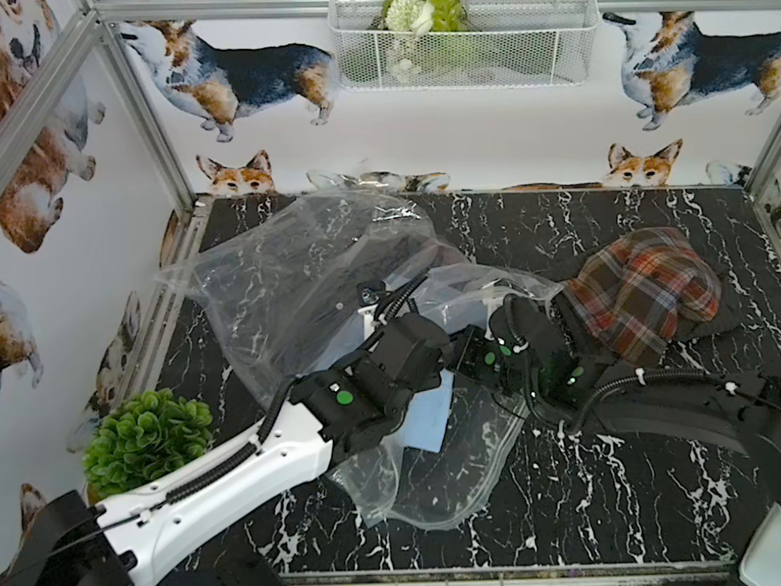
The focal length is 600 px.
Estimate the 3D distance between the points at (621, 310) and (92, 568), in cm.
75.9
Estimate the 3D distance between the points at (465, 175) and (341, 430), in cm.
79.7
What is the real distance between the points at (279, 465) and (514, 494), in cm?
46.4
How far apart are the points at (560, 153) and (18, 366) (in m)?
0.960
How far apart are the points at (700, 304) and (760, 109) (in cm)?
43.1
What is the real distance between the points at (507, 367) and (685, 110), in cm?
70.6
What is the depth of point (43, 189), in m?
0.825
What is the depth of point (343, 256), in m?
1.112
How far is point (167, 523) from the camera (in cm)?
44.0
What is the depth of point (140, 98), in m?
1.054
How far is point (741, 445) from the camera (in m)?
0.479
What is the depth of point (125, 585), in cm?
39.8
